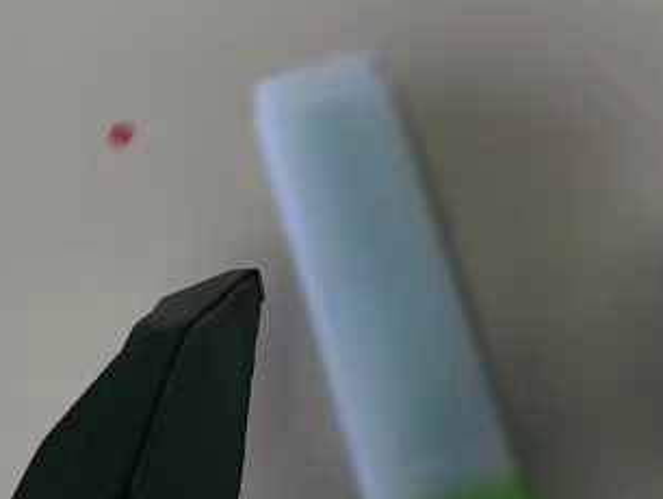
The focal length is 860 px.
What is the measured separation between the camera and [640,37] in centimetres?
16.0

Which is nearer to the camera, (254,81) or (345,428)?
(345,428)

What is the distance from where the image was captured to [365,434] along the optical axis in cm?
13.8

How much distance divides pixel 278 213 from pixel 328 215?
0.056 feet

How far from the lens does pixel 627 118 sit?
0.158m

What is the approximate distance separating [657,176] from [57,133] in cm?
11.5

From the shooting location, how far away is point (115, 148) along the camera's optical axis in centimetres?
17.0

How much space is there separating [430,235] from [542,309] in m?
0.027

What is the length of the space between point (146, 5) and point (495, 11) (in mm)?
69

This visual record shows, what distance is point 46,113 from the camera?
0.569ft

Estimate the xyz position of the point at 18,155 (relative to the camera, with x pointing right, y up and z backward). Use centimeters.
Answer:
(-5.9, 1.8, -17.3)

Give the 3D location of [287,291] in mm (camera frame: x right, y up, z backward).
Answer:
(-8, -8, -159)

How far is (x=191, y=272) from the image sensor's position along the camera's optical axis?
16.4cm

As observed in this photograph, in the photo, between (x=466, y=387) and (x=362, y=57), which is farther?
(x=362, y=57)

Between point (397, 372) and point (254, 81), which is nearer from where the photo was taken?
point (397, 372)

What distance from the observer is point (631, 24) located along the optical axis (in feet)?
0.529

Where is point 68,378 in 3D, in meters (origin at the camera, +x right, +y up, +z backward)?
(-0.047, -0.024, -0.163)

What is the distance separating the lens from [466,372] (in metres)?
0.138

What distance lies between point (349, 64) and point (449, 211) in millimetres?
35

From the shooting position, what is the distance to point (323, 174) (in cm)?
14.9

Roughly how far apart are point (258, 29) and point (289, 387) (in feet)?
0.228
